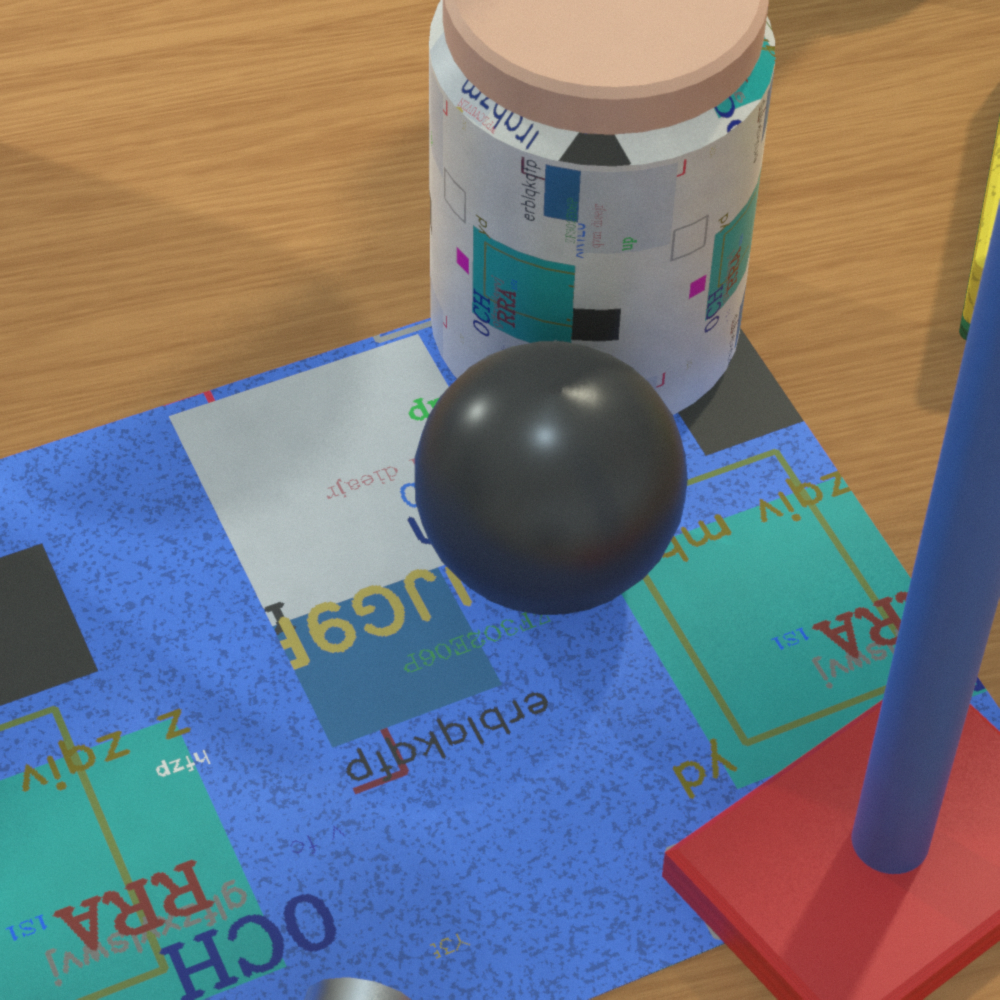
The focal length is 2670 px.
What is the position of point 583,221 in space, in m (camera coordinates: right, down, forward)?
(0.020, -0.066, 0.634)

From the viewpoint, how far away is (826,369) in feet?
2.360

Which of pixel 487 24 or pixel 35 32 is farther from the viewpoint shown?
pixel 35 32

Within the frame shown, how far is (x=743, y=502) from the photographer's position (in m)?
0.690

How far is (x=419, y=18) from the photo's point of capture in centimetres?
80.2

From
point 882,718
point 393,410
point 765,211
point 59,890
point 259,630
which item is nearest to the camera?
point 882,718

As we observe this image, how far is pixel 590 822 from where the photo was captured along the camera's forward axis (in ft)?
2.069

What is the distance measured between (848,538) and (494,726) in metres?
0.108

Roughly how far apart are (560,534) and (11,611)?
0.144m

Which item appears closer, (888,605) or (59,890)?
(59,890)

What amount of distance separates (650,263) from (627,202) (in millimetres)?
24

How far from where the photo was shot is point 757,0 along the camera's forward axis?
625 mm

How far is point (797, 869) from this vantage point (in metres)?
0.607

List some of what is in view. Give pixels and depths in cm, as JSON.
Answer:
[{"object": "ball", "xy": [550, 477], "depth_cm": 61.8}]

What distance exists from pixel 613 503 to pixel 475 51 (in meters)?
0.109

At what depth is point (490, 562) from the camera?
62.9 cm

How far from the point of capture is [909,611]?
537 millimetres

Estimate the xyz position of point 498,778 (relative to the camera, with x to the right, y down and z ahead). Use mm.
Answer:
(0, 66, 638)
